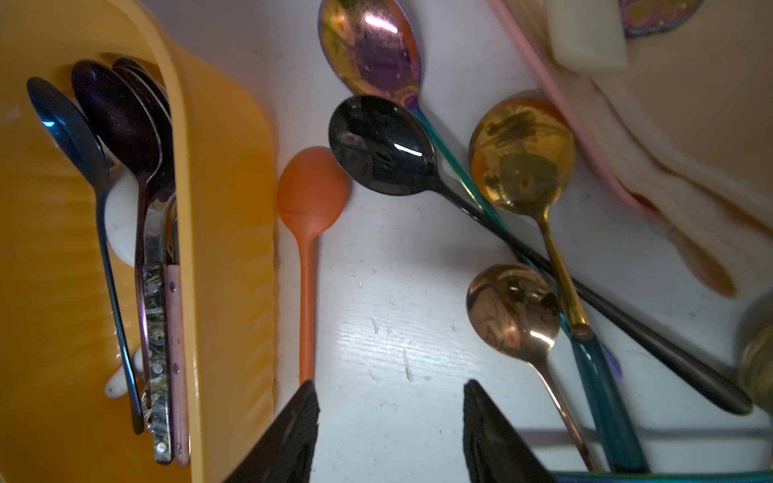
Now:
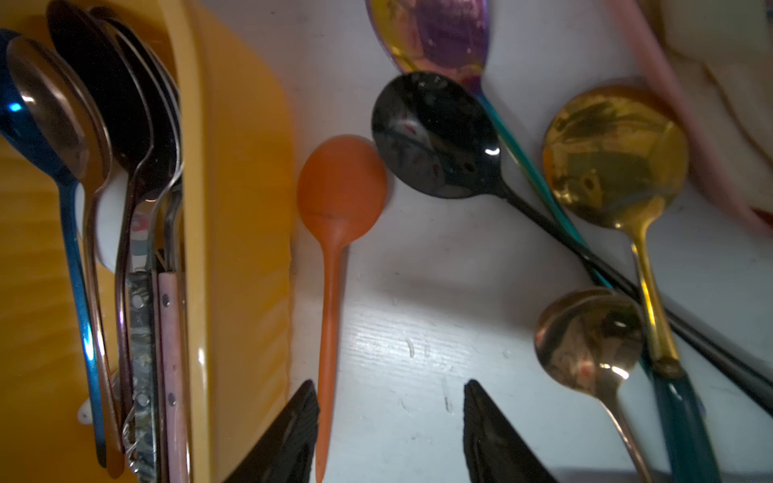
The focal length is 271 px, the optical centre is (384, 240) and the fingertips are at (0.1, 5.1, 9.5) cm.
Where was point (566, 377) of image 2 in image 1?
[494, 341]
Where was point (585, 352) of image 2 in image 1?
[509, 319]
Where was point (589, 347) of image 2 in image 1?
[511, 315]
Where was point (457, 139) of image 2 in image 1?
[393, 146]
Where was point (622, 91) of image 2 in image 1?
[527, 102]
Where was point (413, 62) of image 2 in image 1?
[359, 87]
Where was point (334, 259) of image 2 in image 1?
[308, 249]
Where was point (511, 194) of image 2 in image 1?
[447, 190]
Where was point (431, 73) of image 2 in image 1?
[368, 95]
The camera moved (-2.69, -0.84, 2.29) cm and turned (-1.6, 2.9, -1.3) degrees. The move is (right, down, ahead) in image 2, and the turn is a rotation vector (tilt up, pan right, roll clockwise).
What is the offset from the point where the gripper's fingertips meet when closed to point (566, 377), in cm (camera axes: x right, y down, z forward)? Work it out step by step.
Match in image 1: (494, 341)
Lens distortion: small
Corrected for the turn = (494, 341) rotated by (1.6, -2.9, 1.3) degrees = (475, 333)
Disparity in x = 475 - 566 = -91 px
Pixels from centre = 475 - 384 = 91 px
Depth = (focal length × move right - pixels from centre × move ahead) / disparity = (271 × (-2.69) - 91 × 2.29) / (-91) = (-728.99 - 208.39) / (-91) = -937.38 / (-91) = 10.3 cm
Right of the camera ≈ 6.9 cm
Down from the camera ≈ 4.9 cm
From the fingertips = (right, down, depth) - fingertips = (6.9, 4.9, 10.3) - (0.1, 5.1, 9.5) = (6.8, -0.2, 0.8) cm
Between the fingers? no
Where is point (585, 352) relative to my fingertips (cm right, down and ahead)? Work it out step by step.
Match in image 1: (509, 319)
Lens distortion: small
Corrected for the turn = (509, 319) rotated by (1.6, -2.9, 1.3) degrees = (490, 312)
Disparity in x = 490 - 585 = -95 px
Pixels from centre = 490 - 384 = 106 px
Depth = (focal length × move right - pixels from centre × move ahead) / disparity = (271 × (-2.69) - 106 × 2.29) / (-95) = (-728.99 - 242.74) / (-95) = -971.73 / (-95) = 10.2 cm
Right of the camera ≈ 7.6 cm
Down from the camera ≈ 3.9 cm
From the fingertips = (right, down, depth) - fingertips = (7.6, 3.9, 10.2) - (0.1, 5.1, 9.5) = (7.5, -1.2, 0.7) cm
Between the fingers? no
